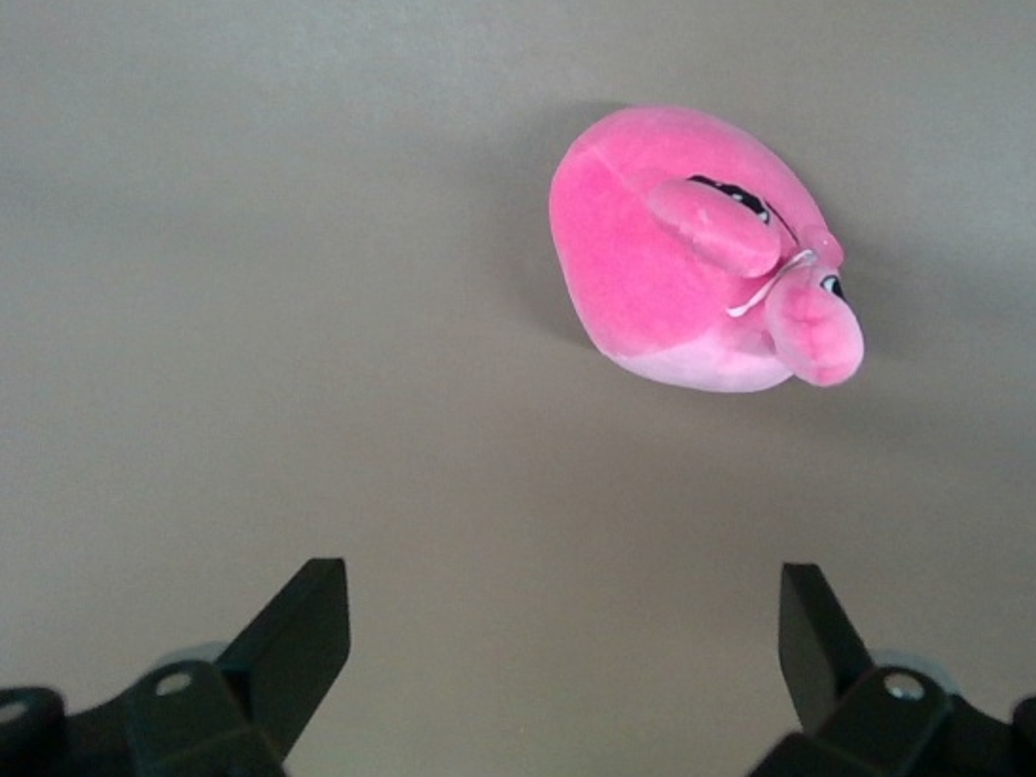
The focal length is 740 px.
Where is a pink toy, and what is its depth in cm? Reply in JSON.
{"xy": [701, 256], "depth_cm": 31.3}
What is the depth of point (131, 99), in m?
0.487
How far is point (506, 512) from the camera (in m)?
0.553
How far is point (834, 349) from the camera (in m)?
0.320
